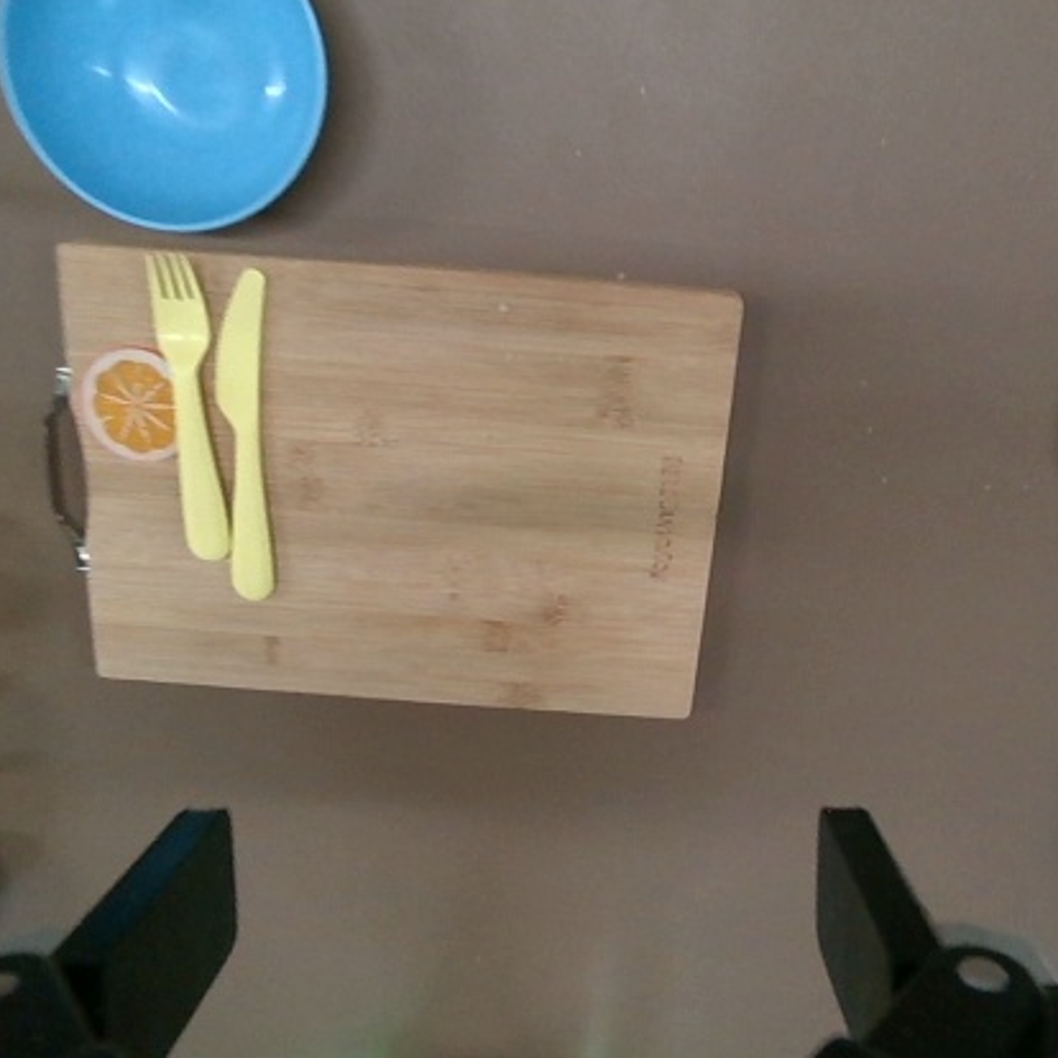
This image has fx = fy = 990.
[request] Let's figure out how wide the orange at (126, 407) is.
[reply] 4.7 centimeters
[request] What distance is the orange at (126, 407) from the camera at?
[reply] 48.9 centimeters
